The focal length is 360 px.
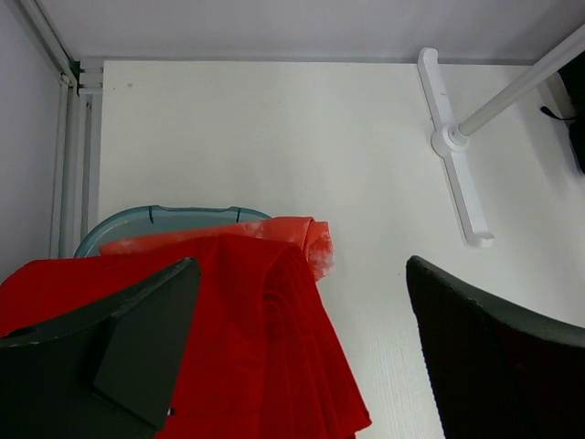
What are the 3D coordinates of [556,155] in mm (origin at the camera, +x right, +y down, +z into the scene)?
(469, -118, 639)

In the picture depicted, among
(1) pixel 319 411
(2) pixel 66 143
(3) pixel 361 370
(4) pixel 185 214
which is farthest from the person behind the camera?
(2) pixel 66 143

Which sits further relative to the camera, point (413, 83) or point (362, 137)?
point (413, 83)

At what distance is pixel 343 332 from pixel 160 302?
1.307 feet

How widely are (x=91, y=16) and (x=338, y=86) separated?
38.3 centimetres

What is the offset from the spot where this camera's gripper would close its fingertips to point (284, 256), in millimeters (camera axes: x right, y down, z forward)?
(-13, 17, 205)

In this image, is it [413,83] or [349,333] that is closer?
[349,333]

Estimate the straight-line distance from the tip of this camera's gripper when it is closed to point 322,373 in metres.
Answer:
0.240

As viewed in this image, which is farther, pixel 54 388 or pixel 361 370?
pixel 361 370

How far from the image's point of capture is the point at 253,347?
0.363 m

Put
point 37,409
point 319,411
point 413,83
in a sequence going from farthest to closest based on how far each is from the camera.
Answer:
1. point 413,83
2. point 319,411
3. point 37,409

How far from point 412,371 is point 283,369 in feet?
0.683

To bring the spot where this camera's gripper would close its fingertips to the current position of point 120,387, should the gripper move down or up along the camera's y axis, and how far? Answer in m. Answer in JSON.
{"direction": "down", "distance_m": 0.023}

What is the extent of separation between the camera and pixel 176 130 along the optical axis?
534 mm

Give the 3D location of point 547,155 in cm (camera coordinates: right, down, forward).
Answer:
(45.1, -11.5, 63.5)

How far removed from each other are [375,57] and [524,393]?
2.229ft

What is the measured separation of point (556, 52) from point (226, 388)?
20.75 inches

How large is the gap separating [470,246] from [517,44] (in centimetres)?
43.6

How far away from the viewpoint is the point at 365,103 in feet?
1.994

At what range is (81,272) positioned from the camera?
33.0cm

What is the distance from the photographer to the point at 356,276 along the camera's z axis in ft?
1.653

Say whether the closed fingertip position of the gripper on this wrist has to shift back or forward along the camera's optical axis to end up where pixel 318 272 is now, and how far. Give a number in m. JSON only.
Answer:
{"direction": "forward", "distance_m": 0.233}

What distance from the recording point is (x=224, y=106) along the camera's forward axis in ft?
1.842

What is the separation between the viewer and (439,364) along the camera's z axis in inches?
4.47

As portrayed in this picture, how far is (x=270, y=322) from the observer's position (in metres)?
0.371

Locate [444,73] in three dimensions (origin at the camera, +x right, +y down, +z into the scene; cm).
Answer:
(27.6, -27.3, 66.2)

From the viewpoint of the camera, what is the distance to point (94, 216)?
47.9 centimetres
